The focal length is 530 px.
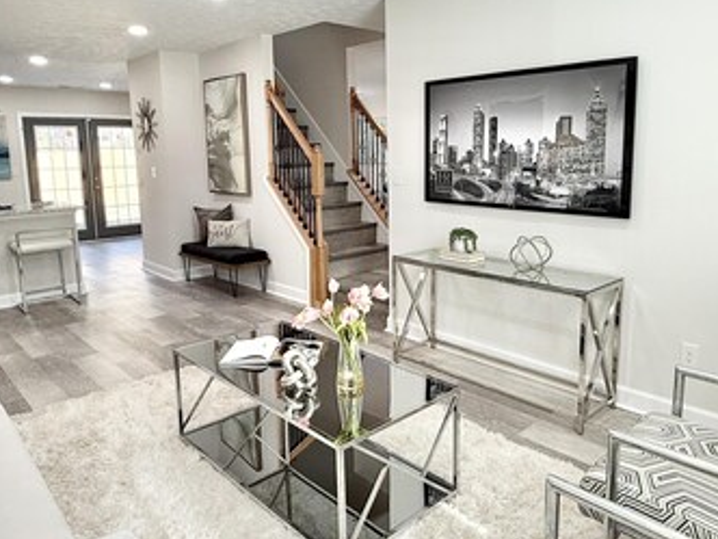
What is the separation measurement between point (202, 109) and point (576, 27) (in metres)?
4.37

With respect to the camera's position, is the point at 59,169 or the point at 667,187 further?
the point at 59,169

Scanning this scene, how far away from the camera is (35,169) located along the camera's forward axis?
8340 millimetres

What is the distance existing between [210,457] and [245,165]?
3.37 meters

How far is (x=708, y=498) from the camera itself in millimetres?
1613

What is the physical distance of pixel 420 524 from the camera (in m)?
2.16

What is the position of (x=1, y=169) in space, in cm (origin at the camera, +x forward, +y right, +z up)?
(793, -515, 152)

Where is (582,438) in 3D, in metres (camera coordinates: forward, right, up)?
(2.68, 1.10, -0.80)

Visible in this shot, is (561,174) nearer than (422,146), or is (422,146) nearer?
(561,174)

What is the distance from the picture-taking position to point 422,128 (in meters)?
3.57

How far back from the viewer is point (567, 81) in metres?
2.71

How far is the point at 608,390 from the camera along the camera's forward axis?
2.91 metres

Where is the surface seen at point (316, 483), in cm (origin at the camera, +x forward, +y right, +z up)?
(239, -16, -86)

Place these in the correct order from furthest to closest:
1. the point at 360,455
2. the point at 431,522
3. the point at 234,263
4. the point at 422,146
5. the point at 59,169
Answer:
the point at 59,169
the point at 234,263
the point at 422,146
the point at 360,455
the point at 431,522

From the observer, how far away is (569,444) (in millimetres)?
2633

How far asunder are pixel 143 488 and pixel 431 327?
6.77 ft

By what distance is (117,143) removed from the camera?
29.9 feet

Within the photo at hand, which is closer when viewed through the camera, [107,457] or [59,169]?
[107,457]

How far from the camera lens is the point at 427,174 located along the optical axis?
3.62 m

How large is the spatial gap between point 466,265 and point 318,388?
1256 millimetres

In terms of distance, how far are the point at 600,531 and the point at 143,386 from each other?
2570 millimetres

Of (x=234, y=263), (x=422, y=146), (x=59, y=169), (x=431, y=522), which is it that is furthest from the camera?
(x=59, y=169)

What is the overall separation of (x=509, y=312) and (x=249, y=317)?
2307mm
